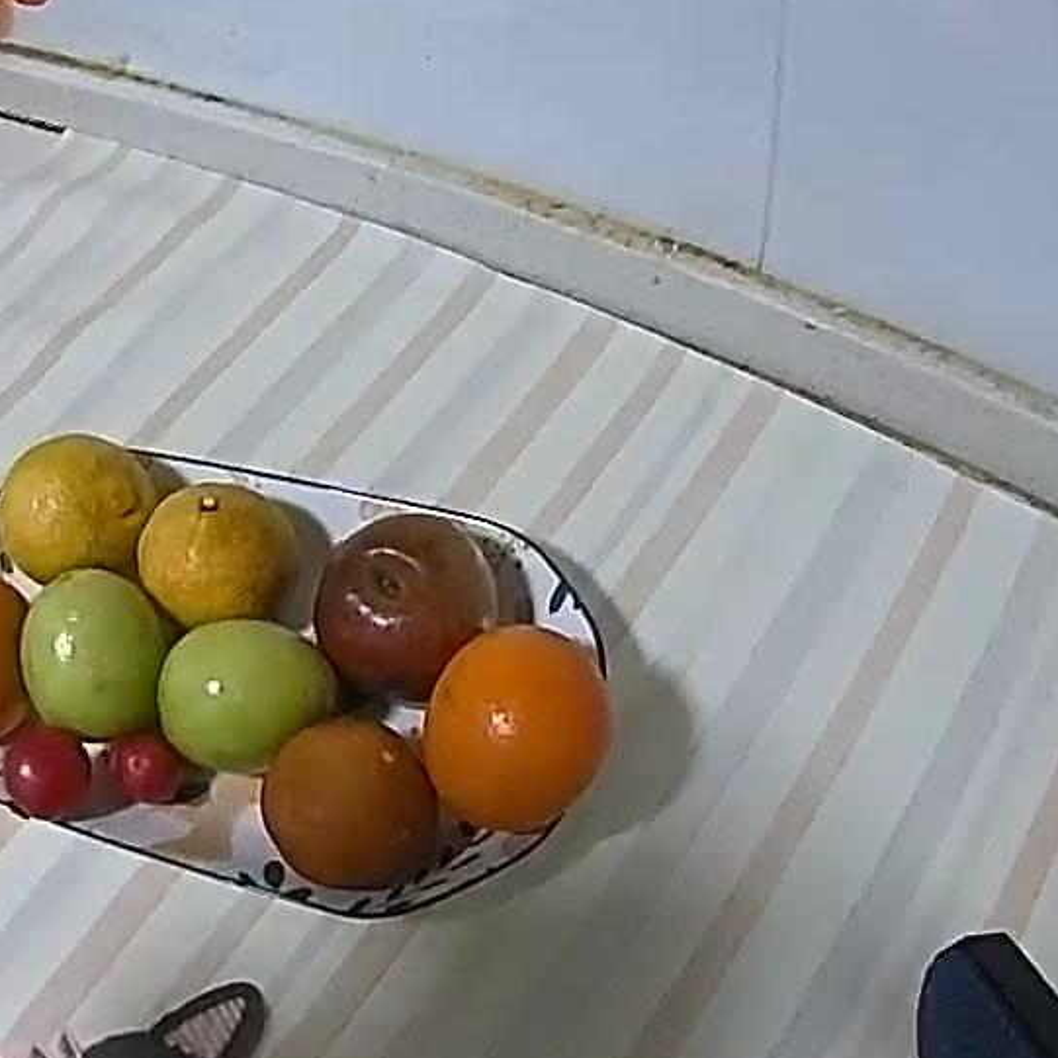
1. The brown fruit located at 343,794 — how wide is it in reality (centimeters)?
5.2 centimeters
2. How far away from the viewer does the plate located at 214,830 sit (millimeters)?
413 millimeters
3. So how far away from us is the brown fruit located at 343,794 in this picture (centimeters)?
36.5 centimeters
